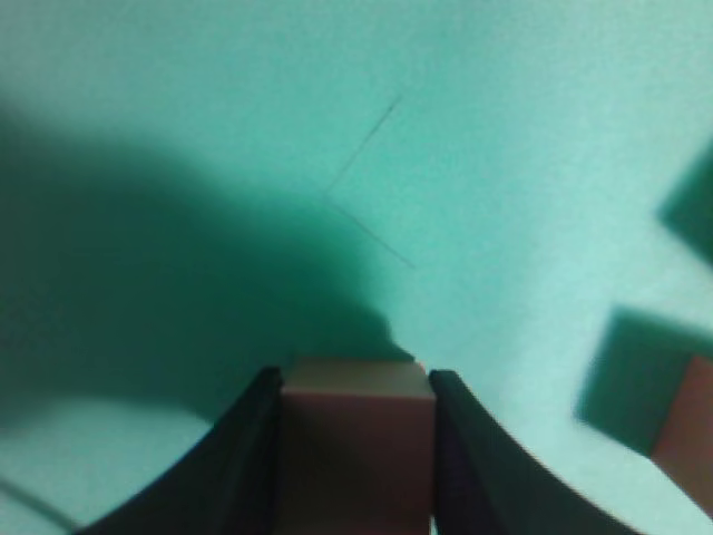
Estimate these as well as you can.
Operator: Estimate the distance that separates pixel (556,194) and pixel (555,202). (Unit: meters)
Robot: 0.002
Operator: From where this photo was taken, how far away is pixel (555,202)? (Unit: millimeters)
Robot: 130
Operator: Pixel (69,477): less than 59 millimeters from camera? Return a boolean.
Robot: False
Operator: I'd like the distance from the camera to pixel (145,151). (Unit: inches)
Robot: 4.9
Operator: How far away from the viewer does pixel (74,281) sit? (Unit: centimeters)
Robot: 12.6
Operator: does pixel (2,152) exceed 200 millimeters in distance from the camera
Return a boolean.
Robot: False
